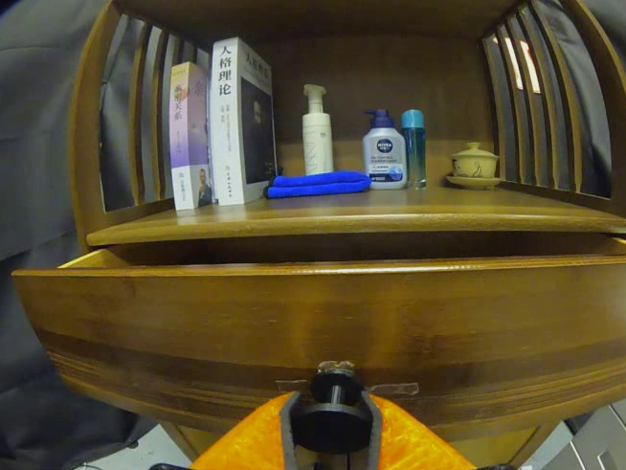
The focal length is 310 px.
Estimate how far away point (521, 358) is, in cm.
14.2
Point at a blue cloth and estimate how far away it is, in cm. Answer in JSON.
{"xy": [336, 182], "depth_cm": 39.3}
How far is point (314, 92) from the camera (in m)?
0.397
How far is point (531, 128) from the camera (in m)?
0.339
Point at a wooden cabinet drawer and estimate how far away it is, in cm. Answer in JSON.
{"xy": [506, 328], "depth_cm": 13.6}
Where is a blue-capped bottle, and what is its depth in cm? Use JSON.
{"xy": [383, 139], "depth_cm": 40.0}
